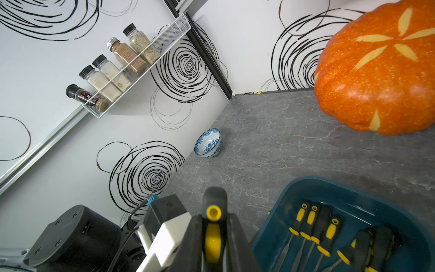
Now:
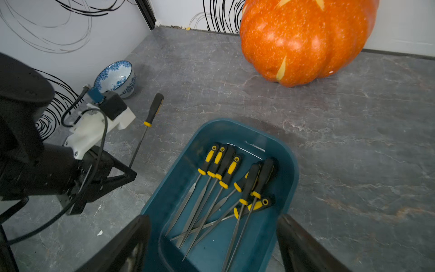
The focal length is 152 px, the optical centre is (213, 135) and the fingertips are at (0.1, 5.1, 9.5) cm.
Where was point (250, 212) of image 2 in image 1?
out of view
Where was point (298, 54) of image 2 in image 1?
[394, 106]
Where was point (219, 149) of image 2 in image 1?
[310, 207]
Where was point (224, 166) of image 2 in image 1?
[320, 228]
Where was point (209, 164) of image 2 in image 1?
[301, 224]
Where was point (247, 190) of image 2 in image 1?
[360, 264]
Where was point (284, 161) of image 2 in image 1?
[408, 232]
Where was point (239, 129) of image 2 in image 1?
[333, 188]
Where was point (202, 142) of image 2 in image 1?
[290, 199]
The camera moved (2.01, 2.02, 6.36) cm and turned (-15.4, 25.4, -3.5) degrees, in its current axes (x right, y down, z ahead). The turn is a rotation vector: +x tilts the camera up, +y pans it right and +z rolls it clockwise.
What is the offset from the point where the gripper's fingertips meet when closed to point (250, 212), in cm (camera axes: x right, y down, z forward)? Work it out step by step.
In image 1: out of view, so can't triangulate
Depth ≈ 23.1 cm
Right of the camera ≈ 5.7 cm
Down from the camera ≈ 10.9 cm
From the fingertips = (right, down, depth) - fingertips = (5.7, 10.9, 23.1) - (0.1, 5.1, 9.5) = (5.6, 5.8, 13.6) cm
Between the fingers? no
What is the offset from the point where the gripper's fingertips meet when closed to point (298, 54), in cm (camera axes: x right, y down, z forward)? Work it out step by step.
In image 1: (394, 106)
Lens distortion: small, but non-square pixels can throw off triangulation
Depth ≈ 24.5 cm
Right of the camera ≈ 13.8 cm
Down from the camera ≈ -12.2 cm
From the fingertips = (right, down, depth) - fingertips = (13.8, -12.2, 24.5) - (0.1, 5.1, 9.5) = (13.7, -17.3, 15.0) cm
Between the fingers? no
